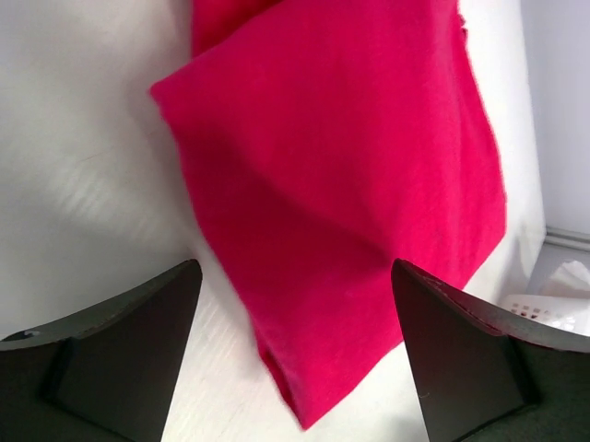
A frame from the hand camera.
Question: ok so point (118, 278) and point (543, 110), which one is further away from the camera in this shot
Answer: Point (543, 110)

Question: Now find how far point (118, 278) is from point (513, 261). I need it in mm.
Answer: 590 mm

Question: Can you tell me which is farther away, point (240, 369) or point (513, 261)?
Answer: Point (513, 261)

Question: Find the distance between point (564, 334) and point (497, 23). I need it in mm.
Answer: 355 mm

Question: For my depth test, please say which of point (564, 334) and point (132, 46) is the farther object.
Answer: Point (132, 46)

Question: Please report the distance between the lens and point (497, 23). I need it in mm.
Answer: 327 mm

Question: If you measured straight from point (543, 110) to point (240, 369) with a ruler, what would you get in mm?
Answer: 530 mm

